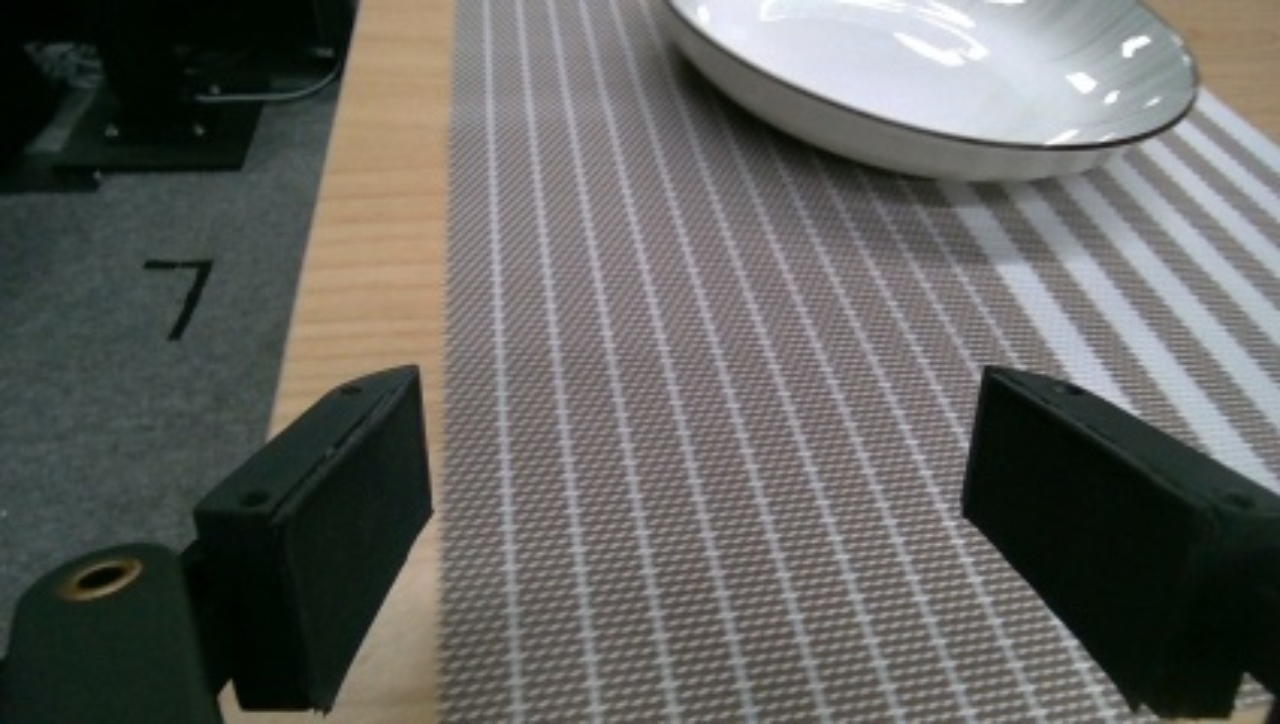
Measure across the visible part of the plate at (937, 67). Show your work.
Actual size ≈ 14.4 cm
Edges: (723, 90), (1196, 90)
Size in the image = 1196 - 723 = 473 px
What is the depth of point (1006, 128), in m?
0.233
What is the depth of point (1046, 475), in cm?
7.9
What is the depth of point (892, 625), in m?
0.121
